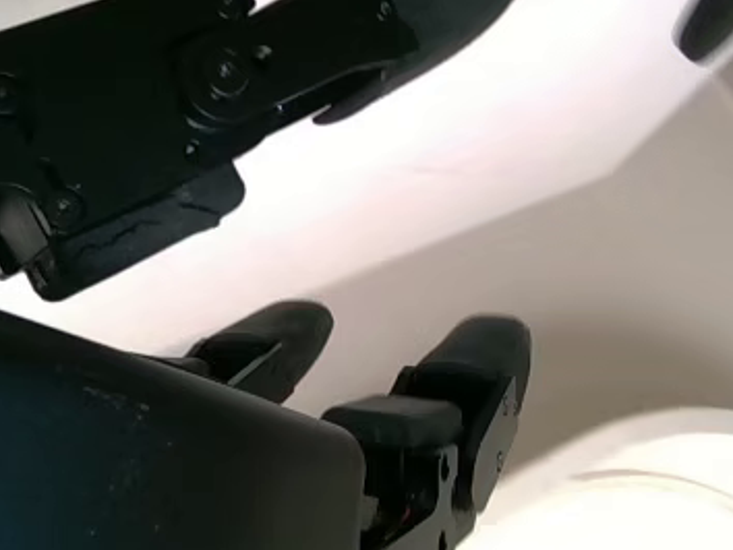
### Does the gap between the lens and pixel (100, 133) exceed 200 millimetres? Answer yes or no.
No

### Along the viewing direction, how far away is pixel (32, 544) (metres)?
0.060 metres.

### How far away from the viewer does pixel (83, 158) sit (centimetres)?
8.2 centimetres from the camera.

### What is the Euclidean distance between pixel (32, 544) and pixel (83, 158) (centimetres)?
Best guess: 3.9 centimetres.

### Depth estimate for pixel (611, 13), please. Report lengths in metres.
Approximately 0.574 metres.

